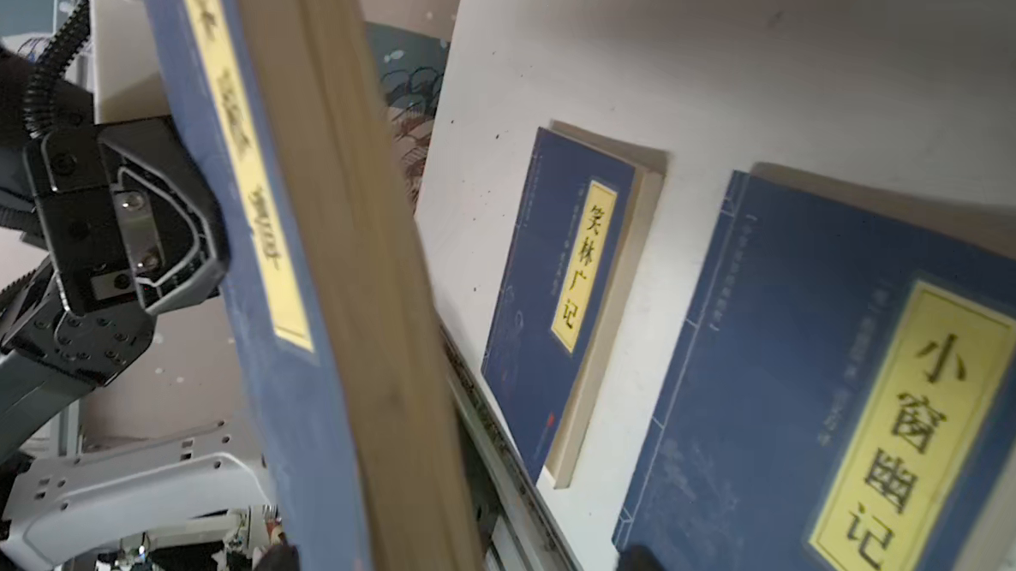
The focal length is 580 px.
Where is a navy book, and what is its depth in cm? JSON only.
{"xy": [845, 419], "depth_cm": 19.0}
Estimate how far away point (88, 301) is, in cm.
22.6
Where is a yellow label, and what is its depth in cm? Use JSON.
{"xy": [953, 342], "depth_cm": 16.2}
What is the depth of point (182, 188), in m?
0.18
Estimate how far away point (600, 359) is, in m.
0.33
